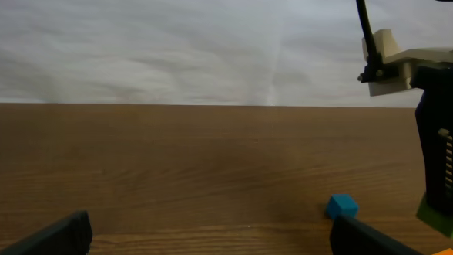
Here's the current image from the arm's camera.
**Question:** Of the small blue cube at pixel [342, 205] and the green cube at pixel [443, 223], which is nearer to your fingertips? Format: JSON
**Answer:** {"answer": "green cube"}

